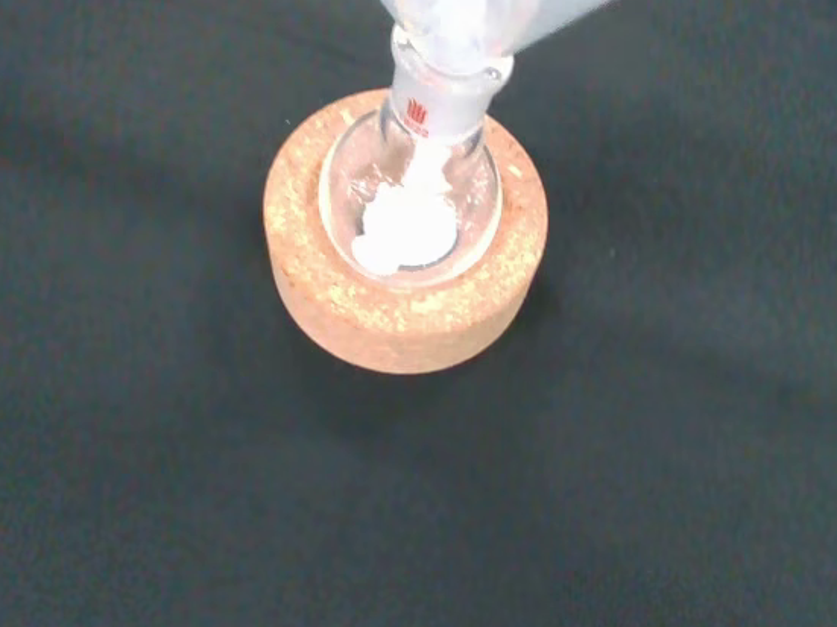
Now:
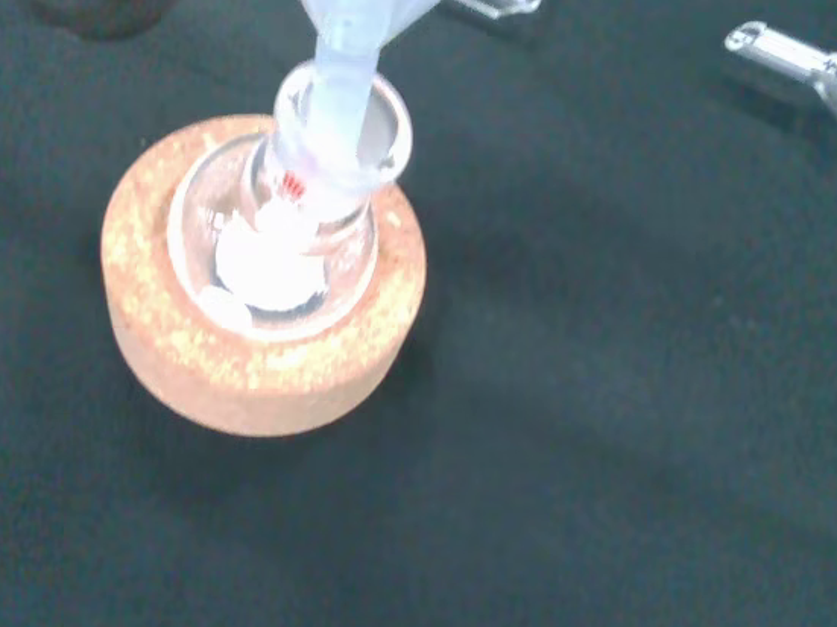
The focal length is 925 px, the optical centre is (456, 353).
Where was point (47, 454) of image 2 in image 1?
[235, 398]
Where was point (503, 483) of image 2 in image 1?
[631, 405]
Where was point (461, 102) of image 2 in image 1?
[571, 51]
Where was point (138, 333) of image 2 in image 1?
[301, 290]
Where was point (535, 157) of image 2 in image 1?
[646, 96]
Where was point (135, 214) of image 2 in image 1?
[290, 188]
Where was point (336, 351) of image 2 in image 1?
[471, 293]
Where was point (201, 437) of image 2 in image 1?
[359, 378]
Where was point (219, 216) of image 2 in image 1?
[361, 183]
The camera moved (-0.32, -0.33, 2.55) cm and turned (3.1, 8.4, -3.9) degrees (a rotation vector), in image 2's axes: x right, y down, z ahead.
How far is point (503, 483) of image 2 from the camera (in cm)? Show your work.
Same point in image 1: (631, 405)
Lens distortion: small
With the camera's turn undone = (631, 405) rotated by (-3.1, -8.4, 3.9) degrees = (488, 461)
Shift in y = 461 − 483 = -22 px
Pixels from centre = 461 − 353 = 108 px
Depth = (focal length × move down − pixels from centre × move ahead) / shift = (925 × (-0.33) − 108 × 2.55) / (-22) = (-305.25 − 275.4) / (-22) = -580.65 / (-22) = 26.4 cm
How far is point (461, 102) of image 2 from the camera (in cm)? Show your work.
Same point in image 1: (571, 51)
Lens distortion: small
With the camera's turn undone = (571, 51) rotated by (-3.1, -8.4, 3.9) degrees = (452, 112)
Shift in y = 112 − 102 = 10 px
Pixels from centre = 112 − 353 = -241 px
Depth = (focal length × move down − pixels from centre × move ahead) / shift = (925 × (-0.33) − (-241) × 2.55) / 10 = (-305.25 − (-614.55)) / 10 = 309.3 / 10 = 30.9 cm
